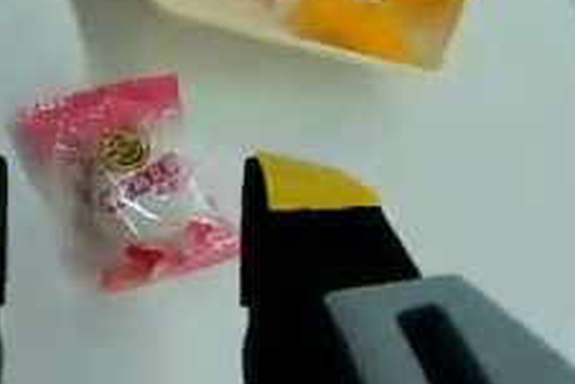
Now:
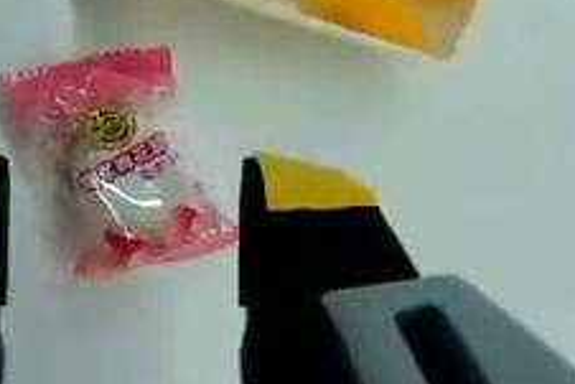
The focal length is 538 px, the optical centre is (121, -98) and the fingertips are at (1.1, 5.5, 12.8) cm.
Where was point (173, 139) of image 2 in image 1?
[185, 160]
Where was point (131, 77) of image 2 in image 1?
[141, 104]
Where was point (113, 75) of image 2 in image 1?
[124, 102]
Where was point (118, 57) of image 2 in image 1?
[129, 86]
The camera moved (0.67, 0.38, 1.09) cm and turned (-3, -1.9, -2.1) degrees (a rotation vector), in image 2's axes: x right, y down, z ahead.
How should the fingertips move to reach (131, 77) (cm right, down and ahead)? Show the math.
Match in image 1: (141, 104)
Lens distortion: small
Corrected for the turn = (141, 104) rotated by (3, 1.9, 2.1) degrees = (152, 74)
Parallax in x = 152 − 131 = 21 px
Pixels from centre = 152 − 121 = 31 px
Depth = (focal length × move right − pixels from centre × move ahead) / parallax = (538 × 0.67 − 31 × 1.09) / 21 = (360.46 − 33.79) / 21 = 326.67 / 21 = 15.6 cm
Right of the camera ≈ 0.3 cm
Down from the camera ≈ 5.2 cm
Offset = (right, down, depth) − fingertips = (0.3, 5.2, 15.6) − (1.1, 5.5, 12.8) = (-0.8, -0.3, 2.8) cm
Would the fingertips close on that exact spot? no
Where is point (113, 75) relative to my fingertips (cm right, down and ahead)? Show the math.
Match in image 1: (124, 102)
Lens distortion: small
Corrected for the turn = (124, 102) rotated by (3, 1.9, 2.1) degrees = (135, 71)
Parallax in x = 135 − 113 = 22 px
Pixels from centre = 135 − 121 = 14 px
Depth = (focal length × move right − pixels from centre × move ahead) / parallax = (538 × 0.67 − 14 × 1.09) / 22 = (360.46 − 15.26) / 22 = 345.2 / 22 = 15.7 cm
Right of the camera ≈ -0.2 cm
Down from the camera ≈ 5.2 cm
Offset = (right, down, depth) − fingertips = (-0.2, 5.2, 15.7) − (1.1, 5.5, 12.8) = (-1.3, -0.3, 2.9) cm
Would the fingertips close on that exact spot? no
